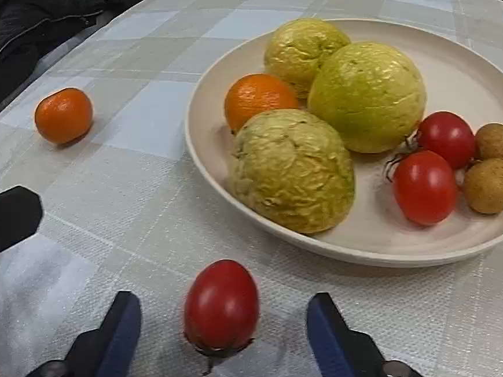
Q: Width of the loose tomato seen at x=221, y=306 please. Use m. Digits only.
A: 0.027
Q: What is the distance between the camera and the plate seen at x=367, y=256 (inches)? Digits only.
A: 4.5
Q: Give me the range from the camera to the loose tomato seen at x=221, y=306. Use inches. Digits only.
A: 4.7
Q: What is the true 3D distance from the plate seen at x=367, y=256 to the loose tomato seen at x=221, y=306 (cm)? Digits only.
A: 5.3
